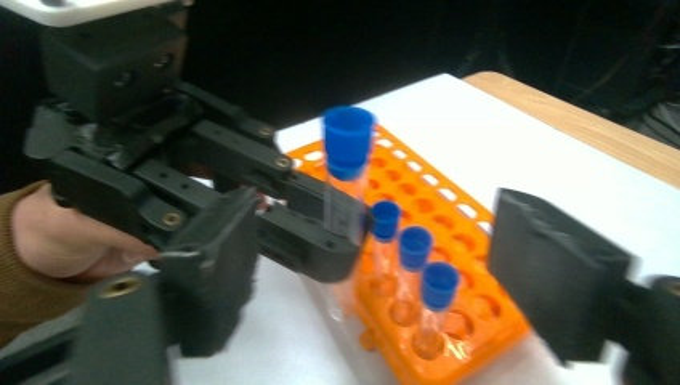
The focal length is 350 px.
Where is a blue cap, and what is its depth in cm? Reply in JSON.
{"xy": [348, 121], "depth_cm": 10.9}
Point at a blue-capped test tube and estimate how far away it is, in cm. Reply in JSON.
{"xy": [414, 236], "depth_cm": 16.5}
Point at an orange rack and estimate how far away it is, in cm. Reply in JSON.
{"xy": [485, 324], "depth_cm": 20.3}
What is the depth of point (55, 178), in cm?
13.6
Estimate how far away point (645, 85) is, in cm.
134.8
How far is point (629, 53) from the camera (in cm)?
116.3
